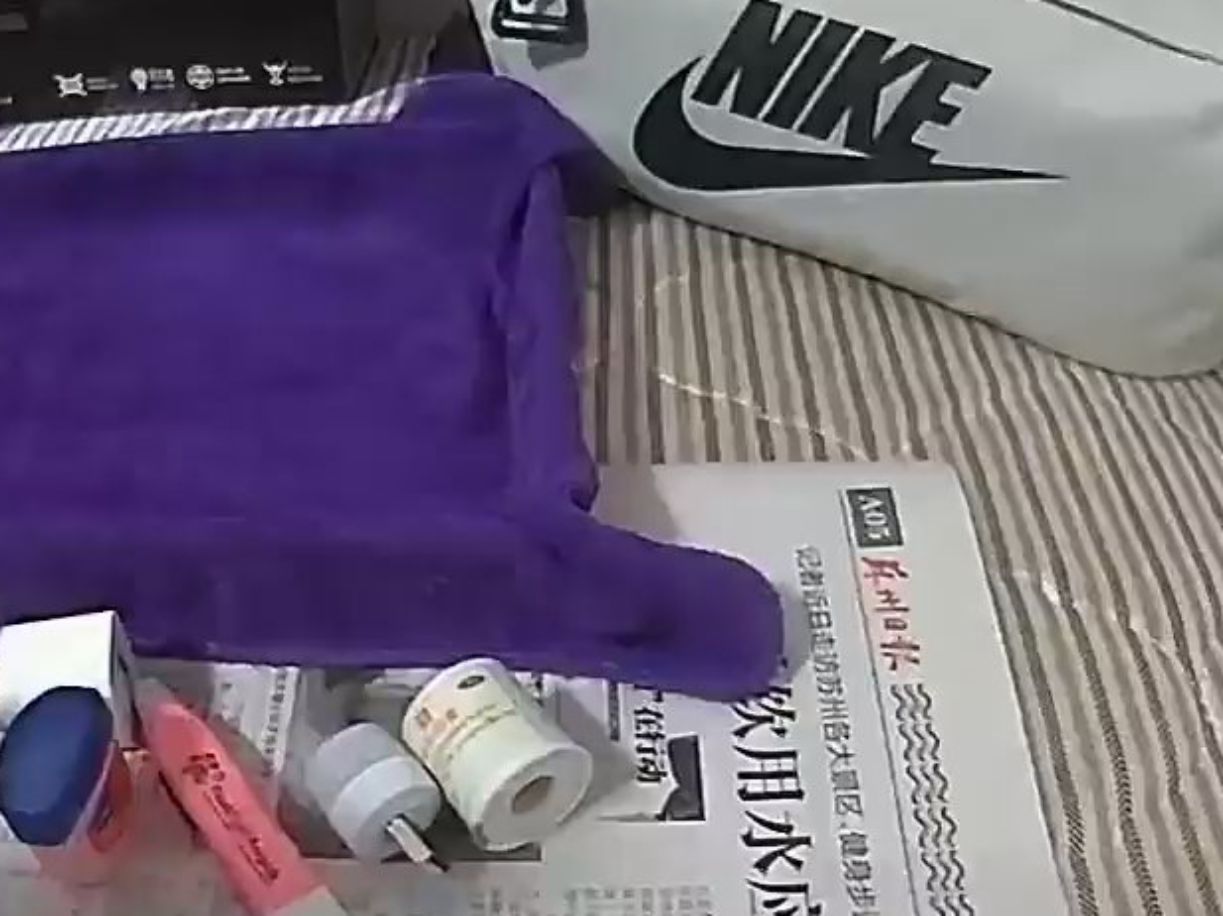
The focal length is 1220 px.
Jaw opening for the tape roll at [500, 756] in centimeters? 2.8cm.
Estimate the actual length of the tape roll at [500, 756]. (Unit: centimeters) 4.1cm.
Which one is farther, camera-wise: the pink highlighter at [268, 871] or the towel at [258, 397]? The towel.
